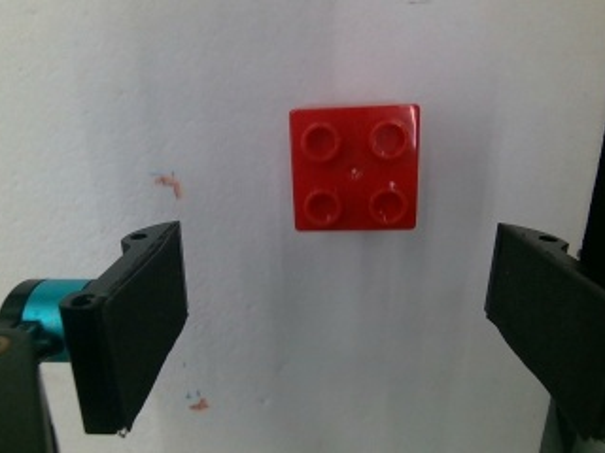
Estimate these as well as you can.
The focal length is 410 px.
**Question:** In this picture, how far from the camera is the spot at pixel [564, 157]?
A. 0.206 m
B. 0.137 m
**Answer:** B.

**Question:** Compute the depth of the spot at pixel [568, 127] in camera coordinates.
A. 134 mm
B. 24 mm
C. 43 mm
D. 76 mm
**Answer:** A.

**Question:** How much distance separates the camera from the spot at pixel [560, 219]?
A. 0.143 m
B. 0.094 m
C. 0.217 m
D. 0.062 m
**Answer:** A.

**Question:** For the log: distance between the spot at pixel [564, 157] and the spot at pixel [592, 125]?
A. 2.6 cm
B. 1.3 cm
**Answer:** B.

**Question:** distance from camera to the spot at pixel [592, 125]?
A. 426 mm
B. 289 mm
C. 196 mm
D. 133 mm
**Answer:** D.

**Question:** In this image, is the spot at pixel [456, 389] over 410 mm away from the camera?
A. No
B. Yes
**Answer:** A.

